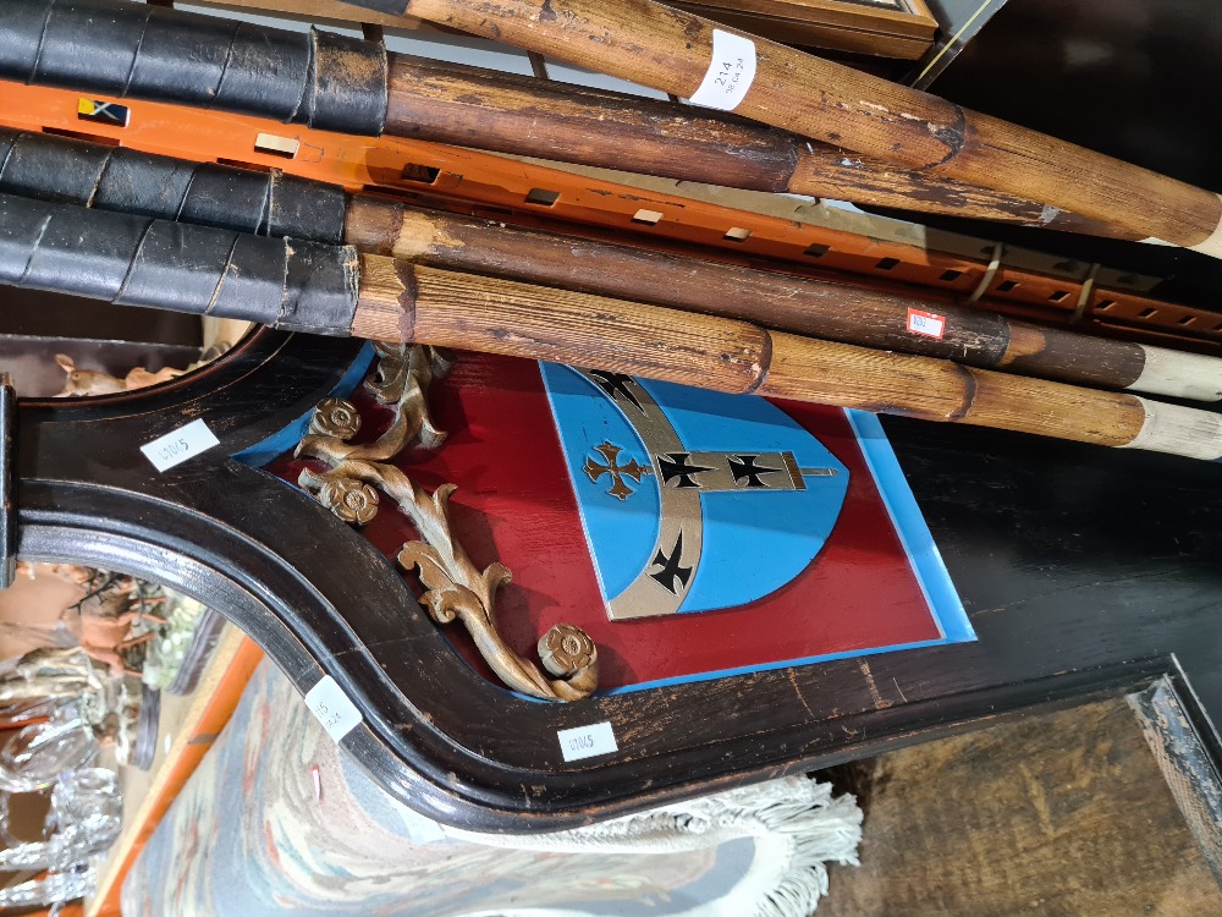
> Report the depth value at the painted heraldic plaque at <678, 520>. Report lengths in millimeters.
Close to 751 mm.
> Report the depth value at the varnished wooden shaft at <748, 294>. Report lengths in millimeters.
Close to 727 mm.
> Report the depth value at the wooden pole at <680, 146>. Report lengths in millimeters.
Close to 686 mm.
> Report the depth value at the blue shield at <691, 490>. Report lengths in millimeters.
Close to 769 mm.
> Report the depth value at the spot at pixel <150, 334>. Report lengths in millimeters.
Close to 886 mm.
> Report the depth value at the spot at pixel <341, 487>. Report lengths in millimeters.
Close to 671 mm.
